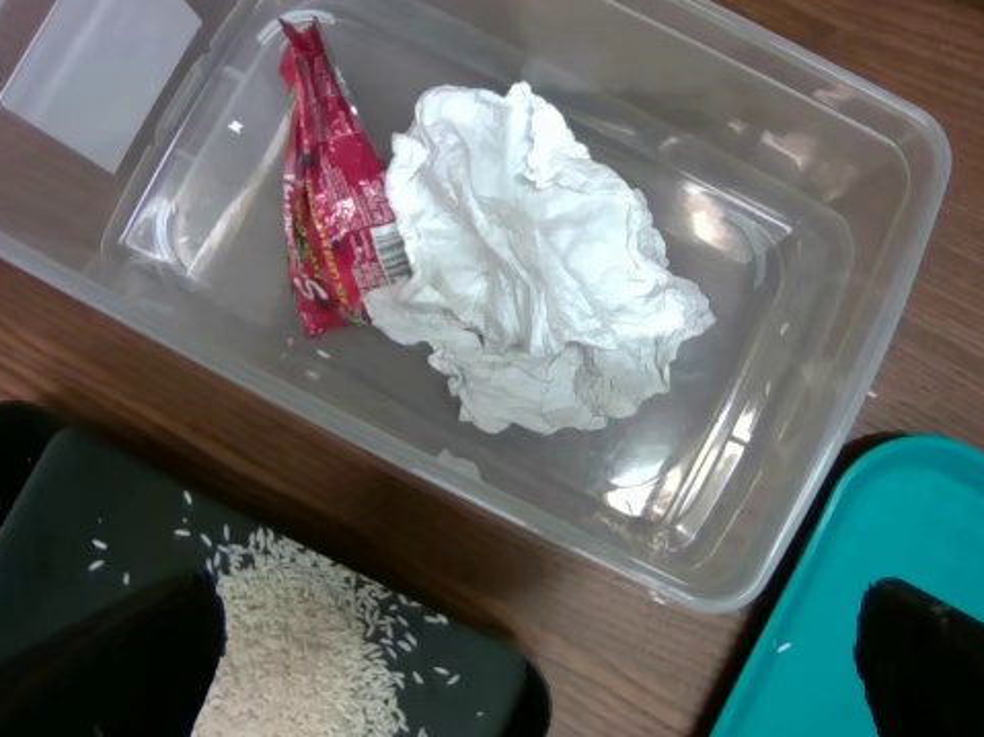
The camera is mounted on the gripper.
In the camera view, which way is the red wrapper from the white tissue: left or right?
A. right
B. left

B.

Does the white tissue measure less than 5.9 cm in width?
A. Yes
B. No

B.

